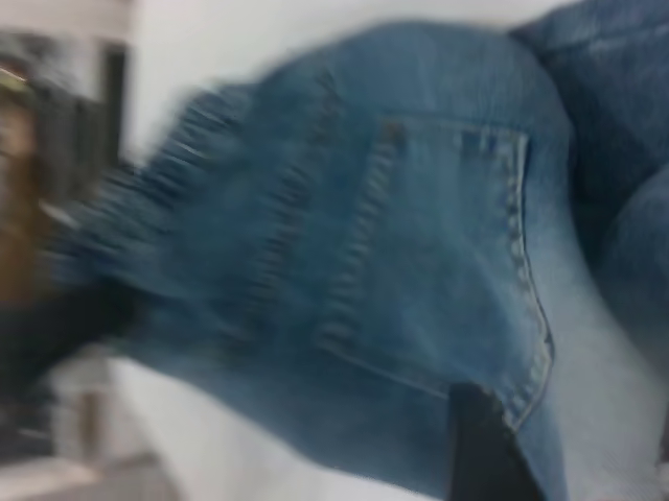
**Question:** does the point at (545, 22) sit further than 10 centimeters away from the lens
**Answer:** yes

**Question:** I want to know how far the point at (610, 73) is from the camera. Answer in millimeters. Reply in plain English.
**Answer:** The point at (610, 73) appears at a camera distance of 221 millimeters.

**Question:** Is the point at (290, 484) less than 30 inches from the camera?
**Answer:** yes

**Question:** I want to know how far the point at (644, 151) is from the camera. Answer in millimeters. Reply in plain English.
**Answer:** The distance from the camera to the point at (644, 151) is 212 millimeters.

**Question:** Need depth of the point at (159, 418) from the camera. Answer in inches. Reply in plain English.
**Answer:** In this image, the depth of the point at (159, 418) is roughly 26.9 inches.

